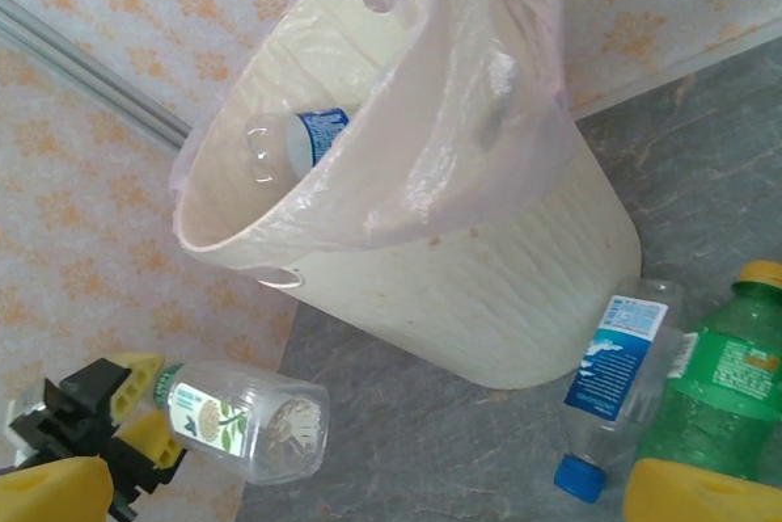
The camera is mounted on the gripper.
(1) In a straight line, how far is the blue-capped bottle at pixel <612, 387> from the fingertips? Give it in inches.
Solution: 11.8 inches
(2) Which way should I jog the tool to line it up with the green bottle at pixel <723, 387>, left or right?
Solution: right
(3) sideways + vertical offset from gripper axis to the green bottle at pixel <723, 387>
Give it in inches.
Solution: 8.1 inches right and 4.2 inches down
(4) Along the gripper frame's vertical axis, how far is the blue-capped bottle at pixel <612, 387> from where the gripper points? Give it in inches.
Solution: 5.4 inches down
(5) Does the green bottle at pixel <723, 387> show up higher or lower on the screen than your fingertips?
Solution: higher
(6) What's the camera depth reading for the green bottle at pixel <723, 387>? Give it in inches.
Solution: 11.6 inches
